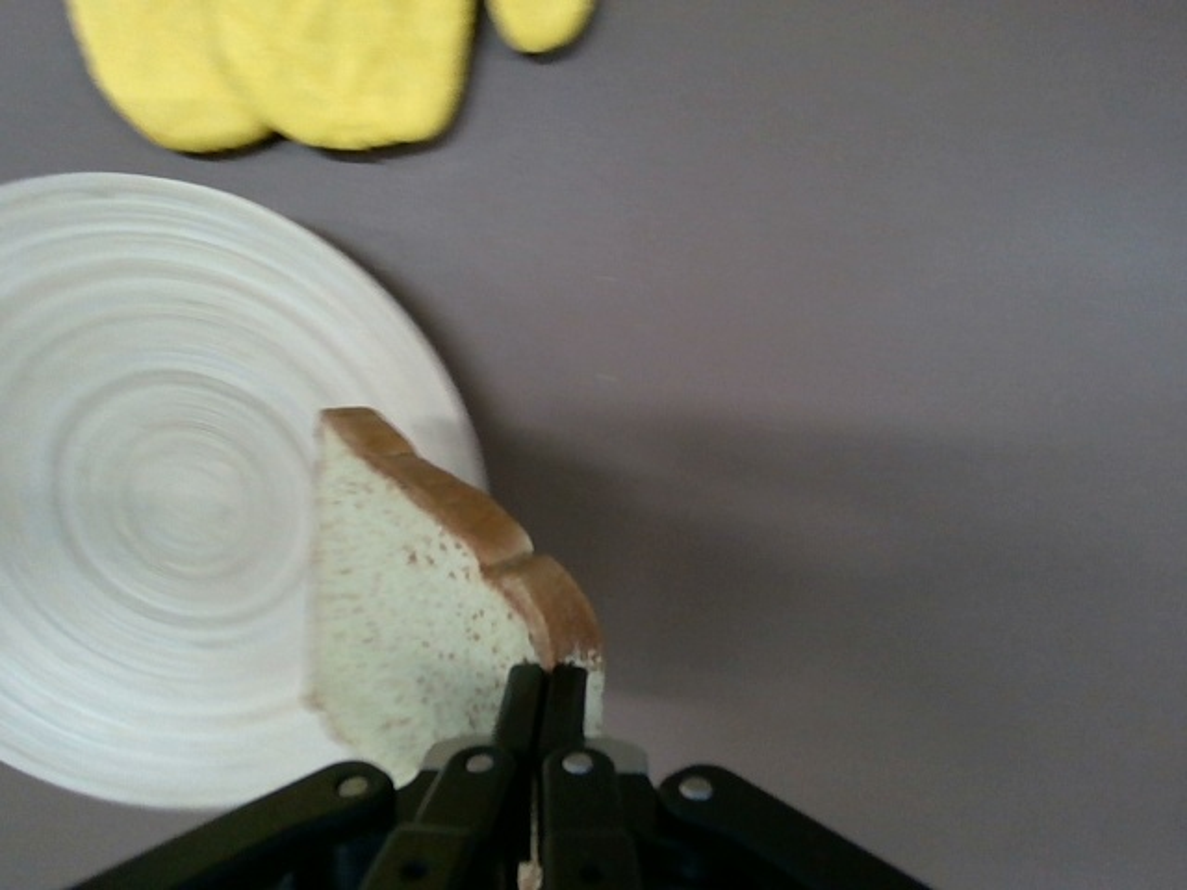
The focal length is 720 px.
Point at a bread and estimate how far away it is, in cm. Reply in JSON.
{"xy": [418, 599], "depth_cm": 17.9}
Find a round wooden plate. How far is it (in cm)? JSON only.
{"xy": [149, 488], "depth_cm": 33.9}
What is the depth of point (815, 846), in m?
0.10
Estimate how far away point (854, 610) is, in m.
0.38
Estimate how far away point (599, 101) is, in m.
0.32
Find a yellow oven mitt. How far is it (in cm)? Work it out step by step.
Pixel: (314, 65)
Edge pixels: (91, 76), (466, 76)
Apparent size = 466 − 91 = 375 px
True size ≈ 15.7 cm
Distance from the camera = focal length × true size ÷ apparent size = 720 × 15.7 ÷ 375 = 30.1 cm
